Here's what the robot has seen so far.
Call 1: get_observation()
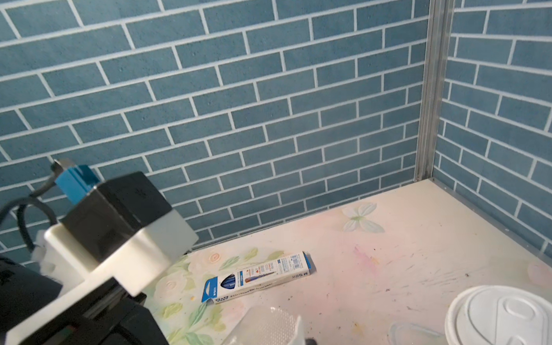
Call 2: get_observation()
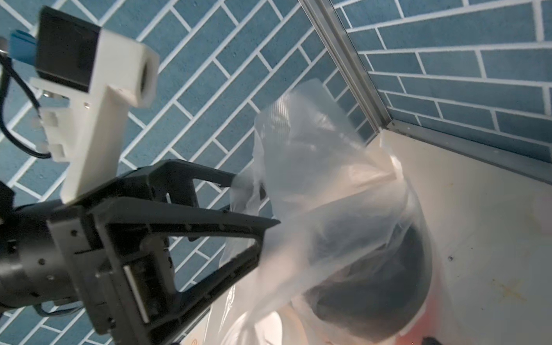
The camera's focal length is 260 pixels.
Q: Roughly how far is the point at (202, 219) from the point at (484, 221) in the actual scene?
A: Approximately 32.4 cm.
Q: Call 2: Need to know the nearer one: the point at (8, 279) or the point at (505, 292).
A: The point at (8, 279).
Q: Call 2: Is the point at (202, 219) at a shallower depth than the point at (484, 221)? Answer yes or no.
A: Yes.
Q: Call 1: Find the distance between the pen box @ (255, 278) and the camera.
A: Approximately 47.7 cm.
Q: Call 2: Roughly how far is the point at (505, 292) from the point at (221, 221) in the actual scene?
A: Approximately 28.5 cm.
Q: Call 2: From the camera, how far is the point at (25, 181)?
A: Approximately 42.5 cm.
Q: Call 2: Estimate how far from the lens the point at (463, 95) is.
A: Approximately 34.7 cm.
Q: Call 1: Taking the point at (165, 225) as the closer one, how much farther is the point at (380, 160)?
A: Approximately 54.6 cm.
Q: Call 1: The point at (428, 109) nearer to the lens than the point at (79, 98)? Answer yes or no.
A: No.
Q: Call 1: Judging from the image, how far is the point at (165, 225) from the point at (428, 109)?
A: Approximately 66.8 cm.
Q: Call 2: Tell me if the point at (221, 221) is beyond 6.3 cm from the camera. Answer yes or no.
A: Yes.
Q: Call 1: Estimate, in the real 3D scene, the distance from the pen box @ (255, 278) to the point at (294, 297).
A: Approximately 7.8 cm.
